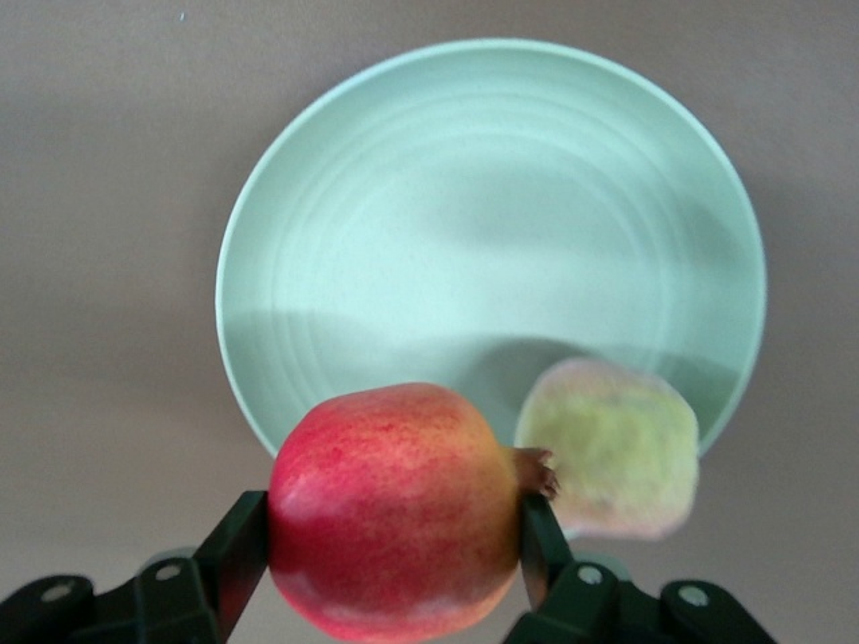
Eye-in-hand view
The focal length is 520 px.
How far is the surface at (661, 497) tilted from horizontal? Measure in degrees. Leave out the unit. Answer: 15
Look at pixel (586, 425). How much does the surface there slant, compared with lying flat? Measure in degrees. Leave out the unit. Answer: 47
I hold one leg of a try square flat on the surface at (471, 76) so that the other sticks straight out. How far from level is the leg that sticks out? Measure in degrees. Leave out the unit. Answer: 58
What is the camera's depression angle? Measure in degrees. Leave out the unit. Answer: 69
